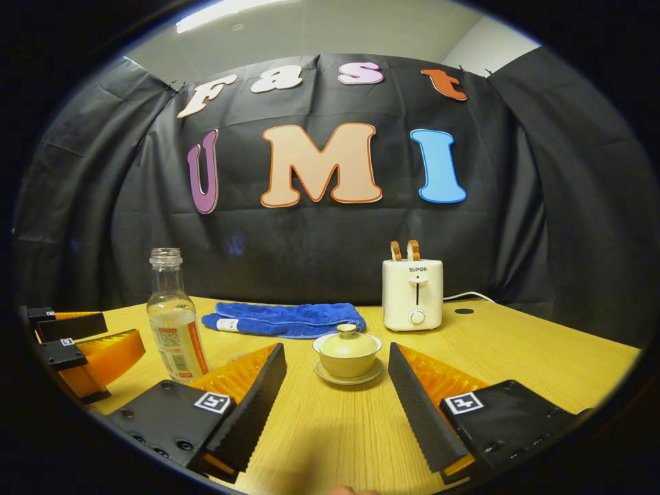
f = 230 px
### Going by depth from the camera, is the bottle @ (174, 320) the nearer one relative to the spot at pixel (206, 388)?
no

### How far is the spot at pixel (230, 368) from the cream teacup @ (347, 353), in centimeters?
16.3 cm

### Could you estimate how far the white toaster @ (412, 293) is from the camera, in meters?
0.406 m

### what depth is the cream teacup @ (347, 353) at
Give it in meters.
0.230 m

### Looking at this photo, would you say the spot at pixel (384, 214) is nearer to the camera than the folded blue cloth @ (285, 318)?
no

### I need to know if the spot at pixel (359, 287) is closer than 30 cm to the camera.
no

